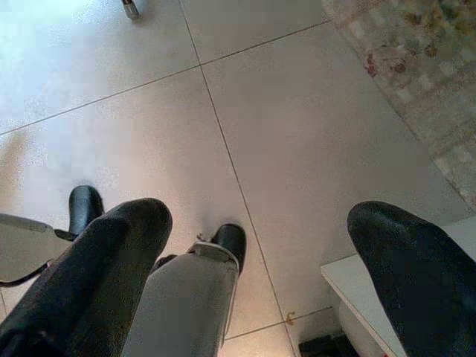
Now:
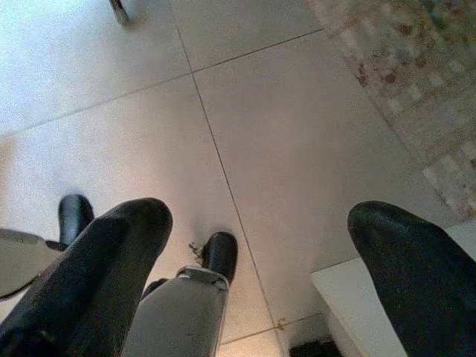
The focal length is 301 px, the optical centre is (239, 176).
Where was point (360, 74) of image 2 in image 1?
[368, 64]
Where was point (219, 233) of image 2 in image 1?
[227, 225]
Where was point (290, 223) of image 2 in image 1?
[299, 215]
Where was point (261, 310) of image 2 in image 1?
[270, 304]
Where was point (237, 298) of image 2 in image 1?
[246, 291]
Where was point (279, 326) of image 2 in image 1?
[288, 320]
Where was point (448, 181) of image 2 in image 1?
[462, 171]
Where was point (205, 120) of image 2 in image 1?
[213, 112]
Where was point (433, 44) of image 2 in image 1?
[443, 33]
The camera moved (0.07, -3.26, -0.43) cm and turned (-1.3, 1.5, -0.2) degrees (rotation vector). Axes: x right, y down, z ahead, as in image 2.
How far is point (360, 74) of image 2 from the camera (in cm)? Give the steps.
Match in image 1: (368, 64)
Lens distortion: small
With the camera's turn undone = (368, 64) rotated by (1.3, -1.5, 0.2) degrees = (360, 58)
Parallax in y = 58 - 74 = -16 px
Pixels from centre = 58 - 176 = -118 px
Depth = (focal length · move down - pixels from centre · move ahead) / parallax = (301 · (-3.26) - (-118) · (-0.43)) / (-16) = (-981.26 - 50.74) / (-16) = -1032 / (-16) = 64.5 cm
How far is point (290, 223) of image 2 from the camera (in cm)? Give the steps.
Match in image 1: (299, 215)
Lens distortion: small
With the camera's turn undone = (299, 215) rotated by (1.3, -1.5, 0.2) degrees = (291, 208)
Parallax in y = 208 - 223 = -15 px
Pixels from centre = 208 - 176 = 32 px
Depth = (focal length · move down - pixels from centre · move ahead) / parallax = (301 · (-3.26) - 32 · (-0.43)) / (-15) = (-981.26 - (-13.76)) / (-15) = -967.5 / (-15) = 64.5 cm
